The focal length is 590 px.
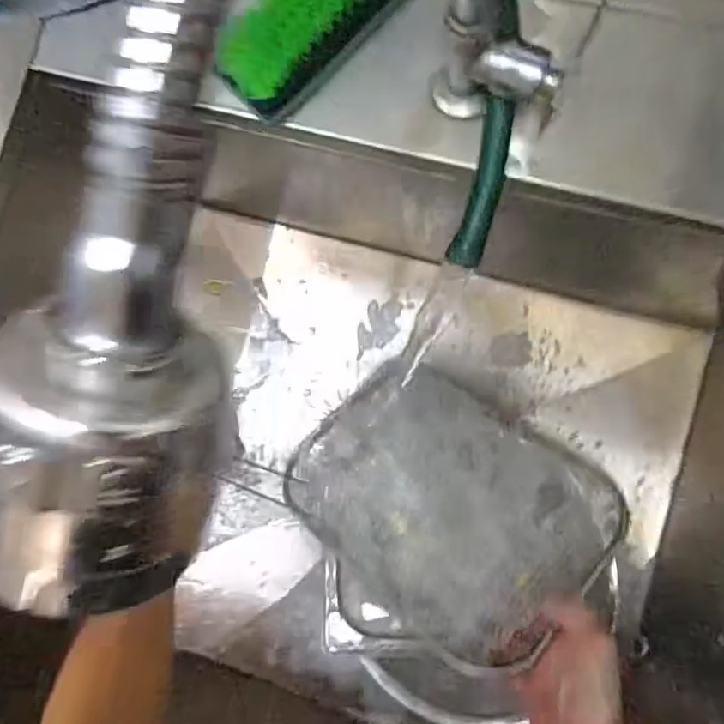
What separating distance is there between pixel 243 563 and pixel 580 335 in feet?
1.492

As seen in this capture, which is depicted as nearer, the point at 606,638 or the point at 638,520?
the point at 606,638

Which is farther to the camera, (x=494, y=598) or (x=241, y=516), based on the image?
(x=241, y=516)

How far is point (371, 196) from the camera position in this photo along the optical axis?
2.117 feet

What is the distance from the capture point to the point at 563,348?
2.136 ft

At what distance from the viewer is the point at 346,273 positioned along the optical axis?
67.8 centimetres

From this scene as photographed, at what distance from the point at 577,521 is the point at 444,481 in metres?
0.106

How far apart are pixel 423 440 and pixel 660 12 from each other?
354 millimetres

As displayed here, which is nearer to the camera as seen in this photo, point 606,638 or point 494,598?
point 606,638

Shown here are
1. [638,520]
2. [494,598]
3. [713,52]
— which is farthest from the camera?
[638,520]

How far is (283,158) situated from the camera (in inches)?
25.52

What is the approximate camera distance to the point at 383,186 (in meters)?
0.634

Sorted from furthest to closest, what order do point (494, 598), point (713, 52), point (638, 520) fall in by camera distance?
1. point (638, 520)
2. point (494, 598)
3. point (713, 52)

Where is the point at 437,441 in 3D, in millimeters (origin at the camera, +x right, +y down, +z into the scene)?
(65, 68, 517)

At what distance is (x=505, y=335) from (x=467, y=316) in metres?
0.048

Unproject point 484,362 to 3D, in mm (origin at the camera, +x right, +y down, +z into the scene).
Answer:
(135, 0, 658)

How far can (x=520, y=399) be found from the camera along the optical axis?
66.0cm

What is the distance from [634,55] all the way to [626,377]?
1.151 ft

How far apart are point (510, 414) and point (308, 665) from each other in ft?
1.169

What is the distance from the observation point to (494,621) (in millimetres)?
445

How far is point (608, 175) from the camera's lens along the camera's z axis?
1.431ft

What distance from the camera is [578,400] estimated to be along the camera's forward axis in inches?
25.74

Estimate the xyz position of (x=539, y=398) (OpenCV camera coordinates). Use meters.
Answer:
(0.195, 0.040, 0.658)
